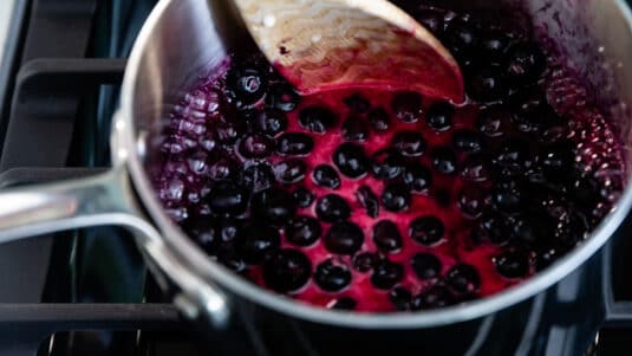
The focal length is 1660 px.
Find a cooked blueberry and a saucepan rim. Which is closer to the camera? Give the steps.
Cooked blueberry: pixel (286, 270), depth ≈ 56.3 cm
Saucepan rim: pixel (390, 319), depth ≈ 49.7 cm
Compare the depths: 49.7 < 56.3
Closer: saucepan rim
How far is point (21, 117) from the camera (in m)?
0.64
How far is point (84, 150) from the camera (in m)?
0.66
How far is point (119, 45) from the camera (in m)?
0.70
